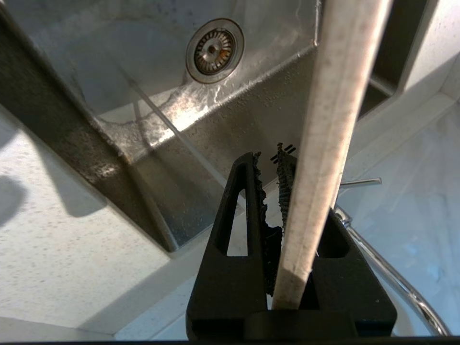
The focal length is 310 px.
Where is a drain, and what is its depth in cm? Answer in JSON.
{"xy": [213, 54], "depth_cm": 54.7}
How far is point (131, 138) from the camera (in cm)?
55.1
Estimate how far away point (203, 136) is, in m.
0.579
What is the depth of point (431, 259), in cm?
52.3
